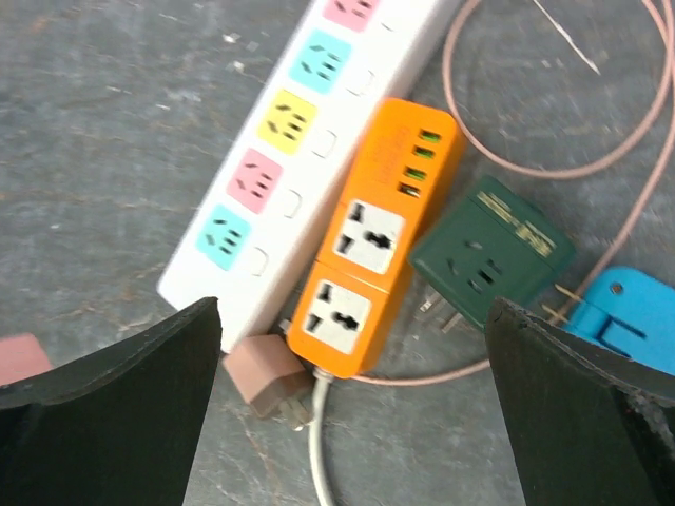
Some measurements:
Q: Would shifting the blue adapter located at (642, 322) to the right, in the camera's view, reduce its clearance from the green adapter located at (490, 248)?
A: no
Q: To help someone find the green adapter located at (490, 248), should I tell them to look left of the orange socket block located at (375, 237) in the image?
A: no
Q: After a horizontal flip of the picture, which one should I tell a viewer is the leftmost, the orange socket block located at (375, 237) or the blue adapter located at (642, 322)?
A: the blue adapter
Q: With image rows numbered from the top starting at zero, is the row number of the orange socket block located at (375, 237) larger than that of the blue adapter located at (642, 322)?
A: no
